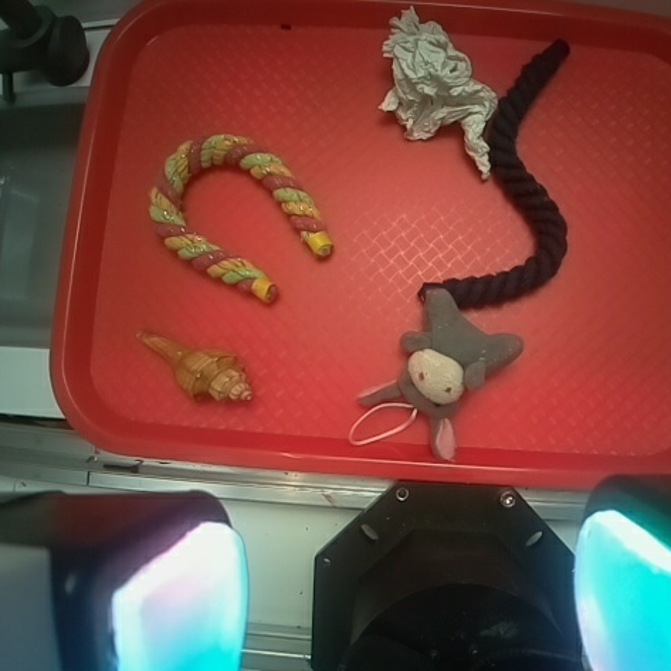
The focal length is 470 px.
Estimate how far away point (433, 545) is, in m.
0.226
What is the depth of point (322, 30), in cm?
29.1
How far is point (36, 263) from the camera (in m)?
0.292
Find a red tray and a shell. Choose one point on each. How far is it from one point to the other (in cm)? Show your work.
Red tray: at (644, 284), depth: about 27.8 cm
Shell: at (200, 370), depth: about 25.0 cm
Difference in the image plane: about 26.1 cm
Depth difference = 27.8 - 25.0 = 2.8 cm
Straight-line distance = sqrt(difference in the image plane^2 + depth difference^2) = sqrt(26.1^2 + 2.8^2) = 26.2 cm
